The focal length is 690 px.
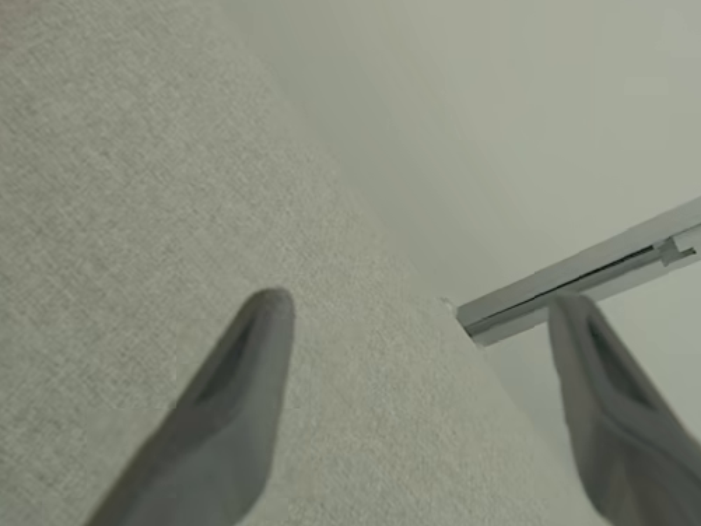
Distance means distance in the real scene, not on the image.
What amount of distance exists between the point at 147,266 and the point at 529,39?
0.496m

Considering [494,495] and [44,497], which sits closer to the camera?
[44,497]

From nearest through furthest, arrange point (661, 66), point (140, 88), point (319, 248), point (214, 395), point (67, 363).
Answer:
point (214, 395) < point (67, 363) < point (140, 88) < point (319, 248) < point (661, 66)

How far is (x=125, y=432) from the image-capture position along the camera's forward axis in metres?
0.203

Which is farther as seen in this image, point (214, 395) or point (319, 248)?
point (319, 248)

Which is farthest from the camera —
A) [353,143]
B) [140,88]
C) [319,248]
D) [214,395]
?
[353,143]

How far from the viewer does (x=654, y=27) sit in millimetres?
590

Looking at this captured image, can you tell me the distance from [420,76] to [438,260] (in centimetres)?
20.8

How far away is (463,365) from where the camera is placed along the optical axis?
420mm

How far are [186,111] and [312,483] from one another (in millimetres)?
164

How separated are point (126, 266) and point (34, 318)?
40 mm

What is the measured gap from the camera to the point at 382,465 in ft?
0.957

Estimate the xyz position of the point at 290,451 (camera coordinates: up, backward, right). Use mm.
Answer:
(-68, -252, -21)

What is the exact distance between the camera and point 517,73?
0.642 meters

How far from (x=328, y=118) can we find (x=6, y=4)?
1.592 ft

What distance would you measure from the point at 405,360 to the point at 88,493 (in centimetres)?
19.5

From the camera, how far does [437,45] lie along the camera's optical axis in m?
0.651

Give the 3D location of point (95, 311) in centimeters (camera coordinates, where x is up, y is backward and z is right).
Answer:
(-1.4, -21.5, -7.4)

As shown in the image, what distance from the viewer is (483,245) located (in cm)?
74.2

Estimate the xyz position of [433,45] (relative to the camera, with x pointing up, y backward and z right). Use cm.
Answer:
(20.9, -65.2, 8.0)

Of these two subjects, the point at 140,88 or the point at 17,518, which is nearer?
the point at 17,518

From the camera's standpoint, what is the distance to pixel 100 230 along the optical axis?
23.1 centimetres

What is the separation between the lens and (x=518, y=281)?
2.490ft
